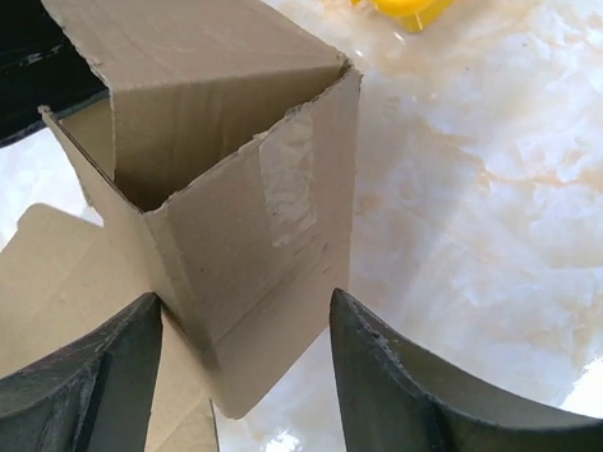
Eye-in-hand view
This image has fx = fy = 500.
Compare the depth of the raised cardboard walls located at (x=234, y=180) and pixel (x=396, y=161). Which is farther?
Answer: pixel (x=396, y=161)
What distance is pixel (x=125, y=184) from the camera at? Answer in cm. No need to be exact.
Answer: 10
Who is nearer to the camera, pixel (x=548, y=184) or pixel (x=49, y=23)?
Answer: pixel (x=49, y=23)
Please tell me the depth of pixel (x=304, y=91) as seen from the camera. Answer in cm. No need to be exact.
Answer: 12
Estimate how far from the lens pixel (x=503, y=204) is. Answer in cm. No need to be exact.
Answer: 26
